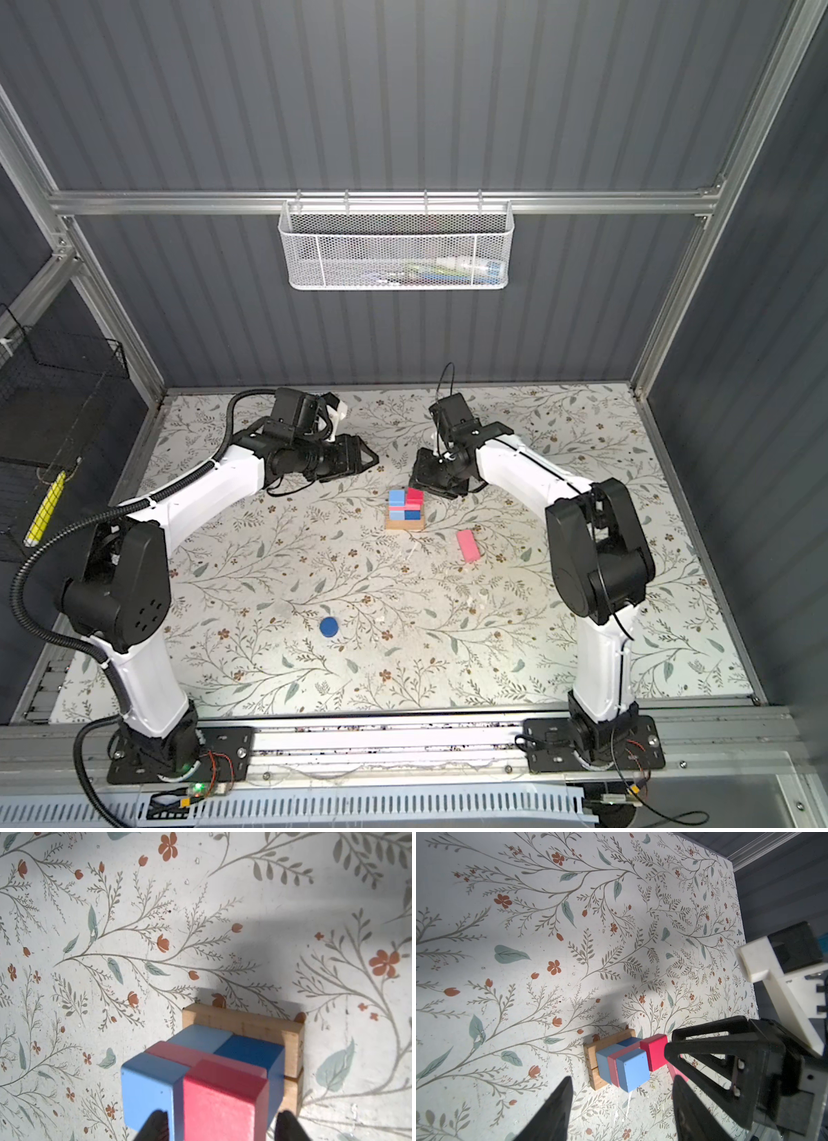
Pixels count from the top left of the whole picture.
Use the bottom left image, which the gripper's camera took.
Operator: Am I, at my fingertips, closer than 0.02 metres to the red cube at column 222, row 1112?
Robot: Yes.
